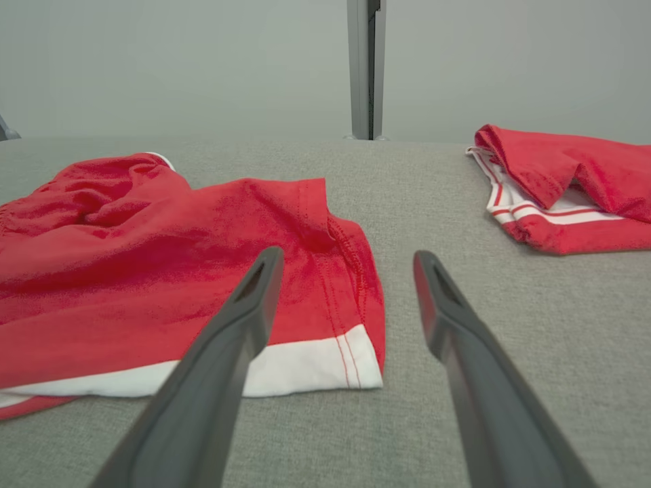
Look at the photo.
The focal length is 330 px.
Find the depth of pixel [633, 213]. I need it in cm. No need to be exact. Maybe 23 cm.
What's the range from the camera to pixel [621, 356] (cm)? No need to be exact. Roughly 16 cm.
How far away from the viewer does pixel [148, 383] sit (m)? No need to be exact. Depth: 0.17 m.
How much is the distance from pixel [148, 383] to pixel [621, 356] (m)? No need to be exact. About 0.25 m, straight-line.
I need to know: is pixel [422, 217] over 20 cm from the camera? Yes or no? Yes.
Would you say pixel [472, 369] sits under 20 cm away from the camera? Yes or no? Yes.
